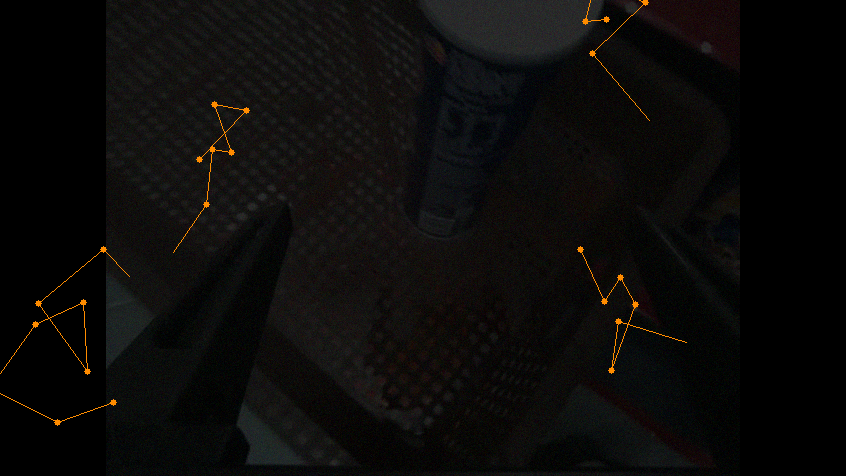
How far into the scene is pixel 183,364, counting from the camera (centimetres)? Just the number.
7.5
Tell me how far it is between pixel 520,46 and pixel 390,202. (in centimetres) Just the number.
21.1
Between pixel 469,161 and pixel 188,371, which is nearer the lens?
pixel 188,371
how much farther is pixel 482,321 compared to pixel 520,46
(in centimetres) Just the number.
17.4
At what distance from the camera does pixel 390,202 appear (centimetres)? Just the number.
37.3
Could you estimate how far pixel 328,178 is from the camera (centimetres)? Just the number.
37.5
